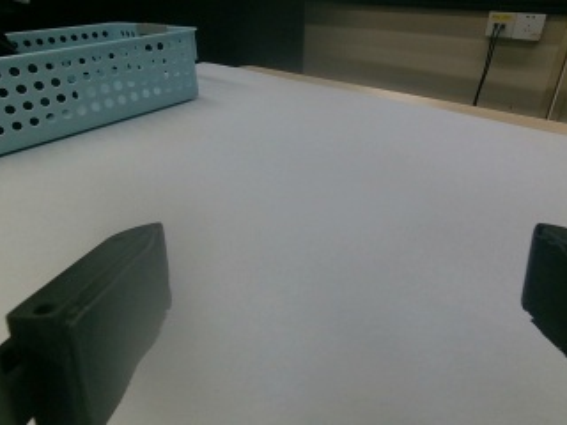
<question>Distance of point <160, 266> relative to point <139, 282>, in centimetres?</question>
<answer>0.9 centimetres or so.</answer>
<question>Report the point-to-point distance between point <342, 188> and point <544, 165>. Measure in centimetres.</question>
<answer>approx 17.6 centimetres</answer>
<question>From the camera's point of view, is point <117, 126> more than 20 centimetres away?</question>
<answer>Yes</answer>
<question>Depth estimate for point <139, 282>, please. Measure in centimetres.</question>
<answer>7.6 centimetres.</answer>
